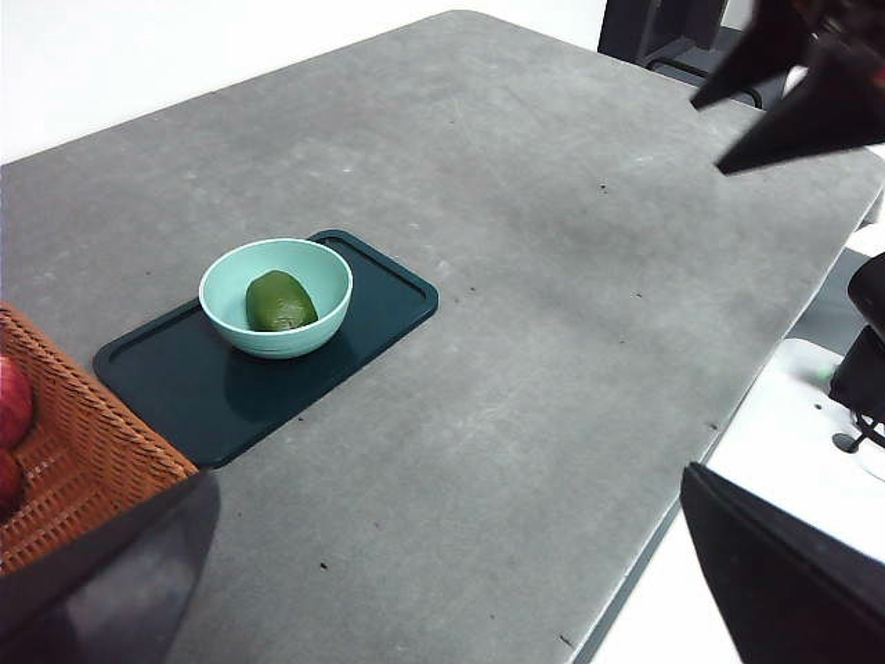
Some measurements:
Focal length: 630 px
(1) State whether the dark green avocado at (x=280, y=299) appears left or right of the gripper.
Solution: Left.
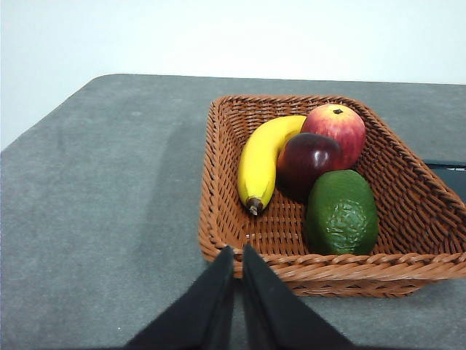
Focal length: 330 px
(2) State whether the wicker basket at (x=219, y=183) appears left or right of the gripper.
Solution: Left.
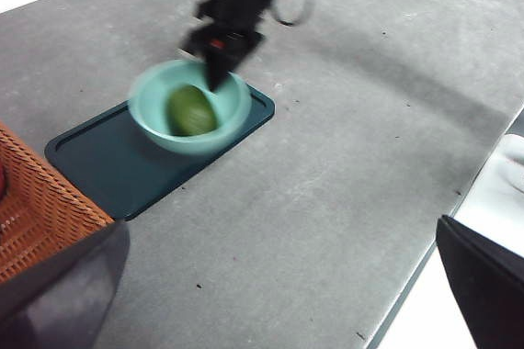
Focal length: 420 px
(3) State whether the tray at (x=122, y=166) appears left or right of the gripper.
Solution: Left.
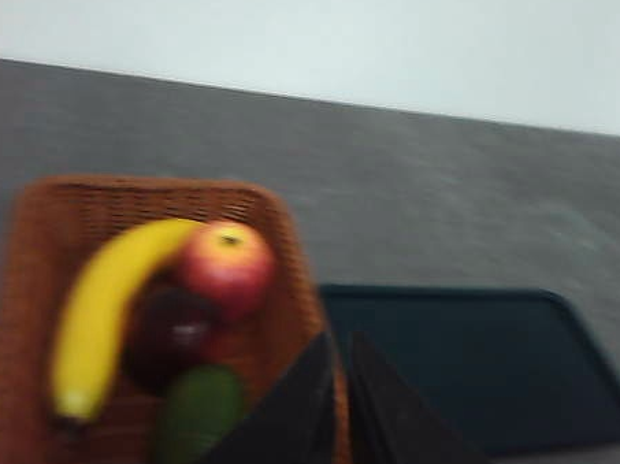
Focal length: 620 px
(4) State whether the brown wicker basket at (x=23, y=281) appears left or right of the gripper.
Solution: Left.
